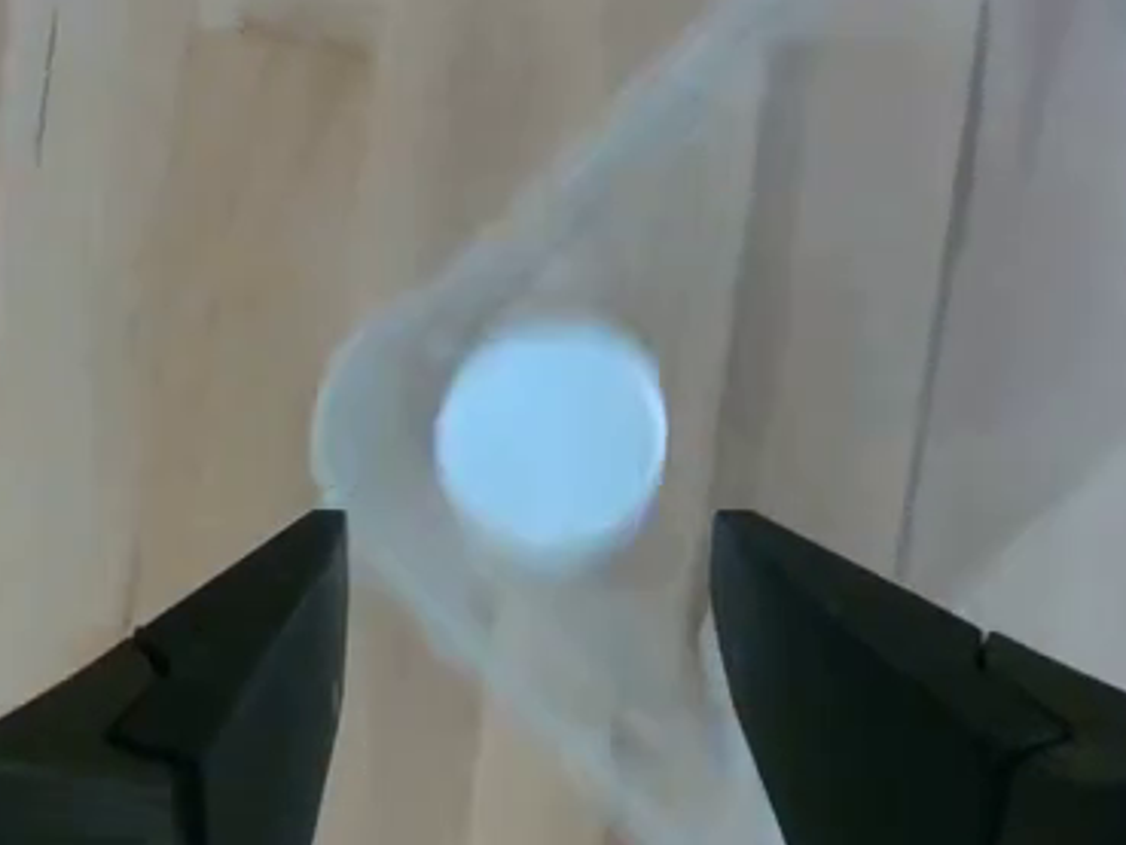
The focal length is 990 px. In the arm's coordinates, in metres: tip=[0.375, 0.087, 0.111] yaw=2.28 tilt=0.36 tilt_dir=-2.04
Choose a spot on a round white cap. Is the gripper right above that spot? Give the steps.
Round white cap: at (556, 410)
Where the gripper would land: (569, 513)
Offset right in the image: about -0.002 m
Offset up in the image: about 0.016 m
Image right, in the arm's axes = (cos(yaw), sin(yaw)) = (cos(2.28), sin(2.28)) = (-0.651, 0.759)
Image up, in the arm's axes = (-sin(yaw), cos(yaw)) = (-0.759, -0.651)
Move = offset right * image right + offset up * image up = -0.002 * (-0.651, 0.759) + 0.016 * (-0.759, -0.651) = (-0.011, -0.012) m
New position = tip + move = (0.375, 0.087) + (-0.011, -0.012) = (0.364, 0.075) m
Distance to move = sqrt((-0.011)^2 + (-0.012)^2) = 0.016 m
Lined up (within 0.02 m)? 0.016 < 0.02, so yes
